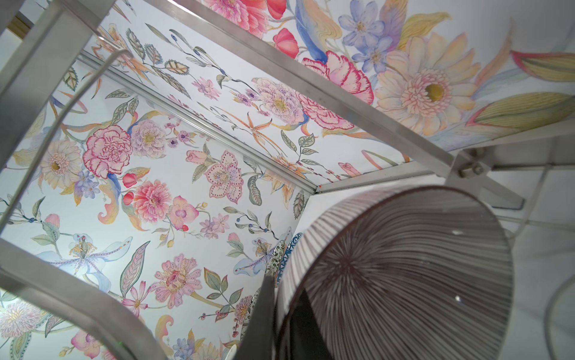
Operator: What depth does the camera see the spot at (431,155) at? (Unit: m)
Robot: roughly 0.16m
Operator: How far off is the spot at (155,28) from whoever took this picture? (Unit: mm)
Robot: roughly 395mm
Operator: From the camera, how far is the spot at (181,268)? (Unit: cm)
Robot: roughly 67cm
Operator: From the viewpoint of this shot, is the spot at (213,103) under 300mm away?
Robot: no
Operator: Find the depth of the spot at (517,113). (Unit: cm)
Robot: roughly 20cm
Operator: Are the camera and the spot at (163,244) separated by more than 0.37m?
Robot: yes
